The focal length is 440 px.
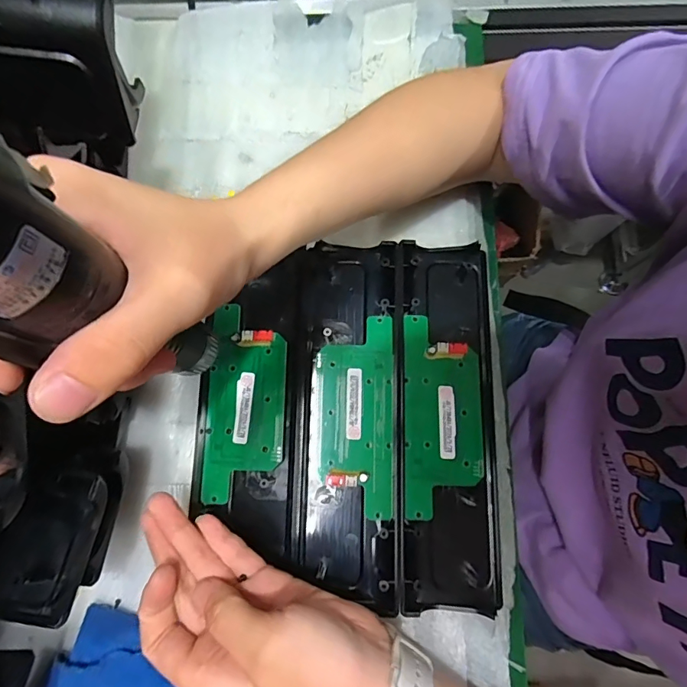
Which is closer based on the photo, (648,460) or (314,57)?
(648,460)

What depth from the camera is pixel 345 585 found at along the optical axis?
0.288 metres

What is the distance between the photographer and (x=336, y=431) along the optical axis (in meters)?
0.304

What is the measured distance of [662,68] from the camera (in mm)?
219

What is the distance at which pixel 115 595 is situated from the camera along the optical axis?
293 mm

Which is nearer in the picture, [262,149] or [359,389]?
[359,389]

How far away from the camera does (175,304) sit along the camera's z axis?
13.9cm

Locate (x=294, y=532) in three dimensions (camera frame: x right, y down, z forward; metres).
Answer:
(-0.033, 0.128, 0.298)

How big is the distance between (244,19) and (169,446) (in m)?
0.358

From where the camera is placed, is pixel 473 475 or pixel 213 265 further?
pixel 473 475

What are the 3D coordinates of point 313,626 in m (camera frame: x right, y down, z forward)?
(-0.014, 0.131, 0.204)

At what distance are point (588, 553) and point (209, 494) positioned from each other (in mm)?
284

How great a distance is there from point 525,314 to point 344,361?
1.148 ft

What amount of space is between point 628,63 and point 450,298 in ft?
0.545

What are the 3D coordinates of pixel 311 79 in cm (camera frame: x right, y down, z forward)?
(-2.7, -22.6, 37.5)

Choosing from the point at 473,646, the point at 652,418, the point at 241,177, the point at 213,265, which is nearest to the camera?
the point at 213,265

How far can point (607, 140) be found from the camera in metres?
0.235

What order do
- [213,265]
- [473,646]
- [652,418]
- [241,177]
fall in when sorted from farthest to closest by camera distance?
[241,177]
[473,646]
[652,418]
[213,265]

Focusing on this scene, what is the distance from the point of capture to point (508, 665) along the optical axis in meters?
0.285

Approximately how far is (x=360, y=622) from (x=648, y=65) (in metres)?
0.324

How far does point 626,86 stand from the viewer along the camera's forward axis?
0.745 ft

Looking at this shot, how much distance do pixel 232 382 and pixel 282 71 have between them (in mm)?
269

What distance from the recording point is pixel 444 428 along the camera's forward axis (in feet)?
0.988
